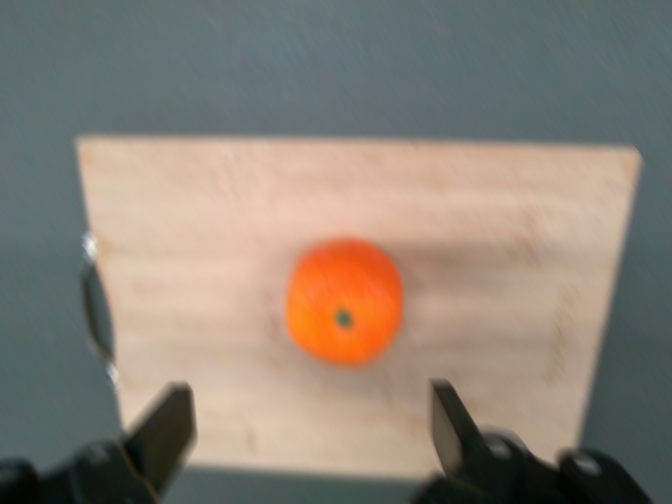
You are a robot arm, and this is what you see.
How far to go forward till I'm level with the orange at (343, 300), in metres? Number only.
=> 0.044
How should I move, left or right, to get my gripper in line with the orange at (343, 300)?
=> right
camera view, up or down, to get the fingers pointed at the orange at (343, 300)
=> up
